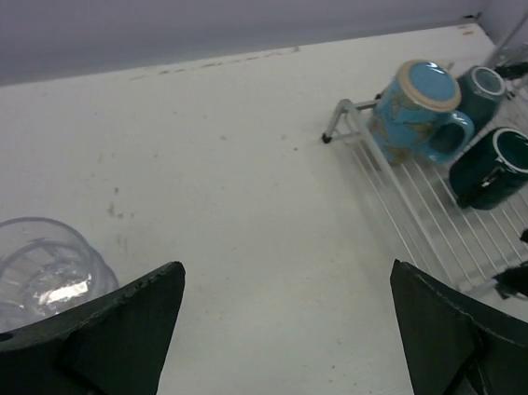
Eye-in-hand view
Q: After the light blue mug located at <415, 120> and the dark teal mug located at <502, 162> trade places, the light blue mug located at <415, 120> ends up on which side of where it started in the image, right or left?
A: right
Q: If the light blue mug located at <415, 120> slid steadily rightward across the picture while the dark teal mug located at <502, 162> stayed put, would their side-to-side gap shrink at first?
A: yes
